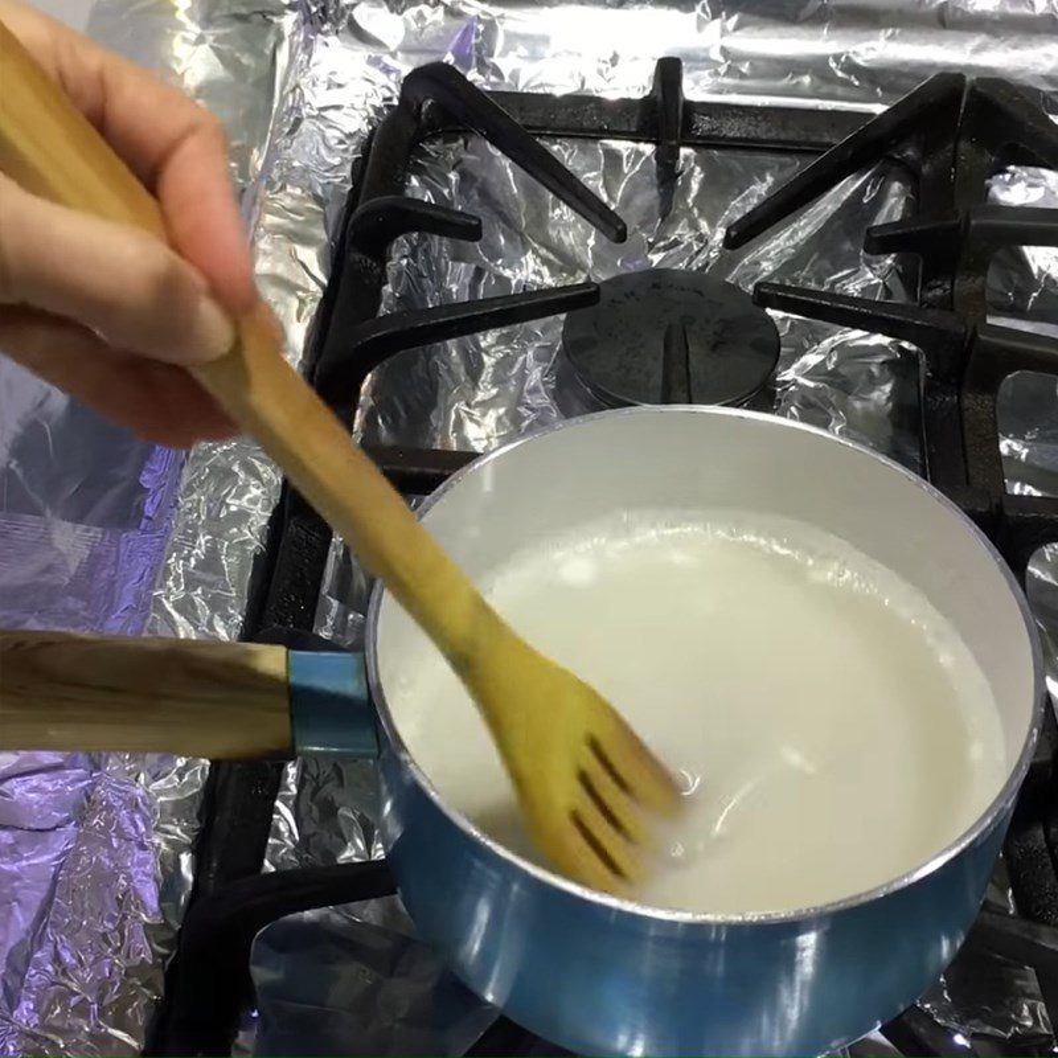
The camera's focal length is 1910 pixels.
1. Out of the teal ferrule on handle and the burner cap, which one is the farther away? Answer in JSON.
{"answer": "burner cap"}
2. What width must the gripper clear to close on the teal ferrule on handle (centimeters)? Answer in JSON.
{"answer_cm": 2.9}
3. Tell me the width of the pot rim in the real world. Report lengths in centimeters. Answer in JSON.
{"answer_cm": 16.1}
